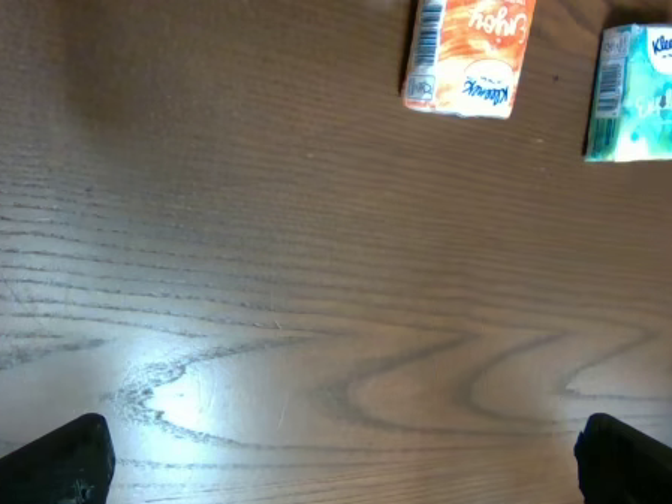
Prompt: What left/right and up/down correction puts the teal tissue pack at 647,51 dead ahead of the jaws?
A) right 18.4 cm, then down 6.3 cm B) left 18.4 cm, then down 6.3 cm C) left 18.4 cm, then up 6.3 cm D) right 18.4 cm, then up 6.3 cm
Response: D

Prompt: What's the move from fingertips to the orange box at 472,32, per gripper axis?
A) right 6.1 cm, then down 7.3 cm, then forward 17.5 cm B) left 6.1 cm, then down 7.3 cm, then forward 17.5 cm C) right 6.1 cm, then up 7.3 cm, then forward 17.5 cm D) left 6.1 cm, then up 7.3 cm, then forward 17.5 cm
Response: C

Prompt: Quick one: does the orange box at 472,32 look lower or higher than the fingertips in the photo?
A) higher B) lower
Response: A

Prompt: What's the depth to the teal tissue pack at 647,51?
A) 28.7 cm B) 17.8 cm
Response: A

